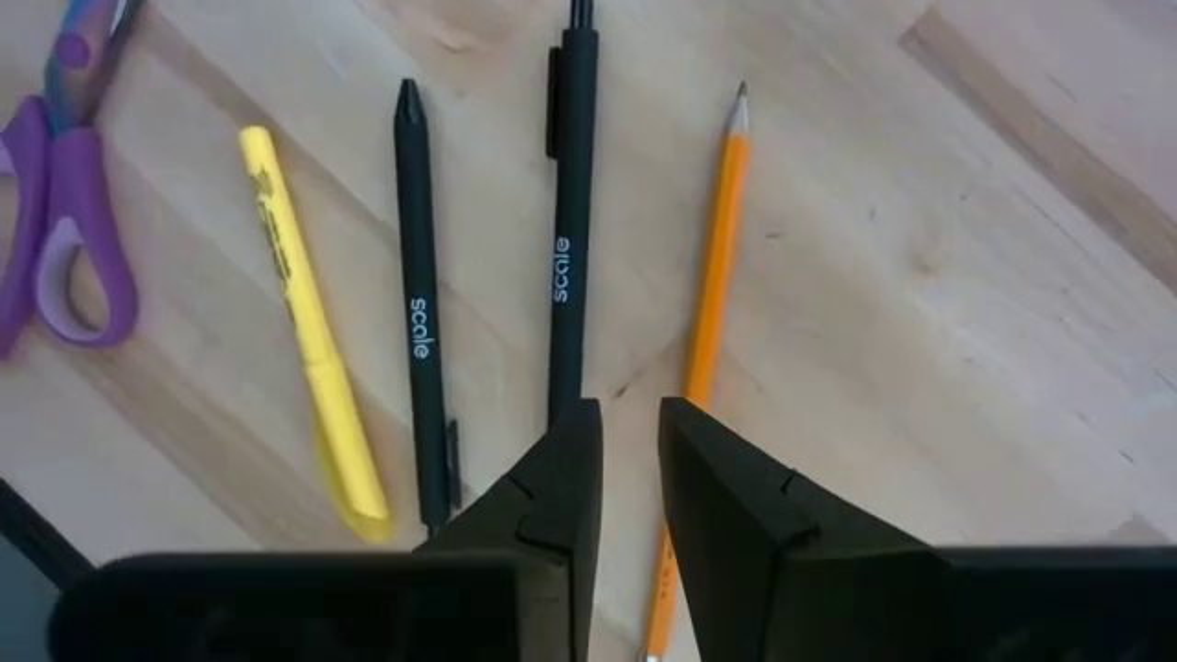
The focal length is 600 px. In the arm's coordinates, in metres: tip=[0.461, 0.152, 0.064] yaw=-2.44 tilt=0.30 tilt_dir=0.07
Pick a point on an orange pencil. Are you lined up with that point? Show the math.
Orange pencil: pixel (708, 276)
Going straight down, the gripper lands at: (680, 350)
Offset right in the image ≈ 0.007 m
Offset up in the image ≈ 0.023 m
Image right, in the arm's axes = (cos(yaw), sin(yaw)) = (cos(-2.44), sin(-2.44)) = (-0.764, -0.645)
Image up, in the arm's axes = (-sin(yaw), cos(yaw)) = (0.645, -0.764)
Move = offset right * image right + offset up * image up = 0.007 * (-0.764, -0.645) + 0.023 * (0.645, -0.764) = (0.009, -0.022) m
Target = tip + move = (0.461, 0.152) + (0.009, -0.022) = (0.470, 0.130) m
Length of the move = sqrt(0.009^2 + (-0.022)^2) = 0.024 m
Lined up (within 0.02 m)? 0.024 >= 0.02, so no
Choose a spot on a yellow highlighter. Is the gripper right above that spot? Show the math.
Yellow highlighter: pixel (315, 350)
Going straight down, the gripper lands at: (680, 350)
Offset right in the image ≈ -0.114 m
Offset up in the image ≈ -0.003 m
Image right, in the arm's axes = (cos(yaw), sin(yaw)) = (cos(-2.44), sin(-2.44)) = (-0.764, -0.645)
Image up, in the arm's axes = (-sin(yaw), cos(yaw)) = (0.645, -0.764)
Move = offset right * image right + offset up * image up = -0.114 * (-0.764, -0.645) + (-0.003) * (0.645, -0.764) = (0.085, 0.076) m
Target = tip + move = (0.461, 0.152) + (0.085, 0.076) = (0.546, 0.228) m
Length of the move = sqrt(0.085^2 + 0.076^2) = 0.114 m
Lined up (within 0.02 m)? 0.114 >= 0.02, so no
